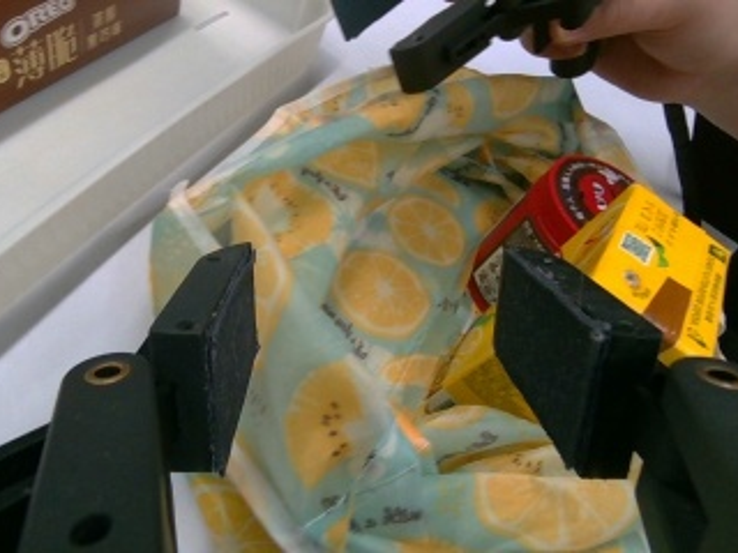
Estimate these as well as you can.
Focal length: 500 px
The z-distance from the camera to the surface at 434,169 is 28.8 cm.
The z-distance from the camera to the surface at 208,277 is 8.7 cm.
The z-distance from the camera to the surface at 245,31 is 32.2 cm.
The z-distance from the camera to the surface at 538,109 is 28.4 cm.
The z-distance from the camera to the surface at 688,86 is 27.6 cm.
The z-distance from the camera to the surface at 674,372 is 7.2 cm.
